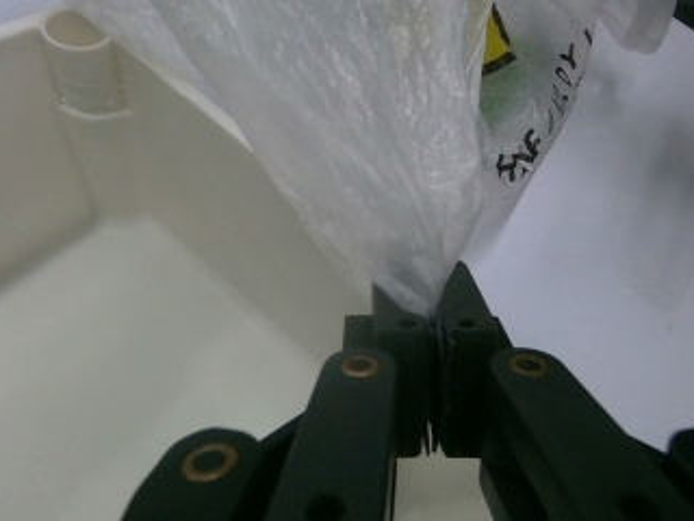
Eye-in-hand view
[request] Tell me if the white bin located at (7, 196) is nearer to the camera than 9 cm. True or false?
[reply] false
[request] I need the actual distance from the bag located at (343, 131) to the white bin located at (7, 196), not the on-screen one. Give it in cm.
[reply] 12 cm
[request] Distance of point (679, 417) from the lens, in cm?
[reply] 21 cm
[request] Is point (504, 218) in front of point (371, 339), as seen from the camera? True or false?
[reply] false
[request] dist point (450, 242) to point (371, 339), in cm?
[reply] 3 cm
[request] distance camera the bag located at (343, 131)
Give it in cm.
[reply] 10 cm
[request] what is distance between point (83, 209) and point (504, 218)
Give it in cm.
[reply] 19 cm
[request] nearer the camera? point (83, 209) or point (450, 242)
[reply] point (450, 242)
